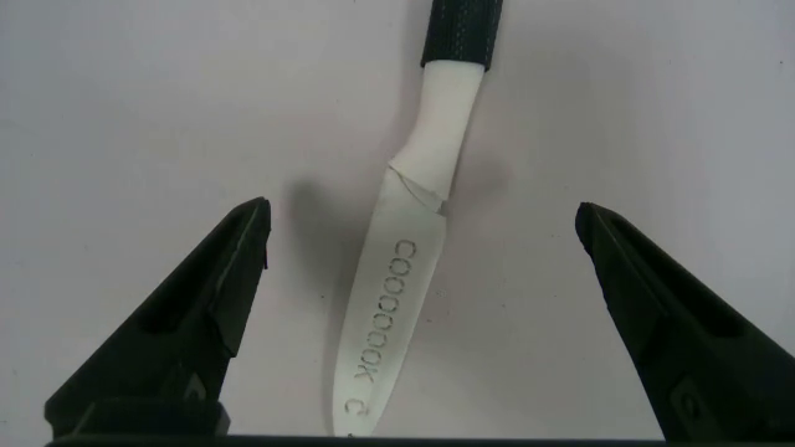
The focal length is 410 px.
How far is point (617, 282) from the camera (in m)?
0.100
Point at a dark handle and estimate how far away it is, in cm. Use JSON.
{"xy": [465, 19], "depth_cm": 14.5}
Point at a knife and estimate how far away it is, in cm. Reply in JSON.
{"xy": [404, 241], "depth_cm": 16.2}
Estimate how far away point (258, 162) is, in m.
0.171
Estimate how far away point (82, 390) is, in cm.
6.2
